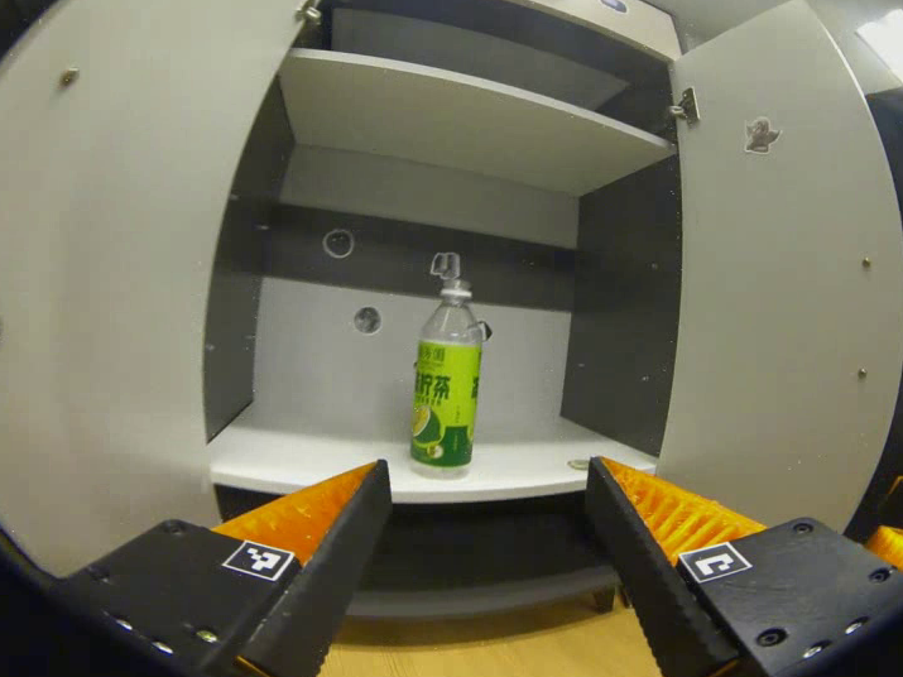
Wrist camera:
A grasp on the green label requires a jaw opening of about 56 mm.
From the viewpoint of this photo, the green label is 342 mm away.
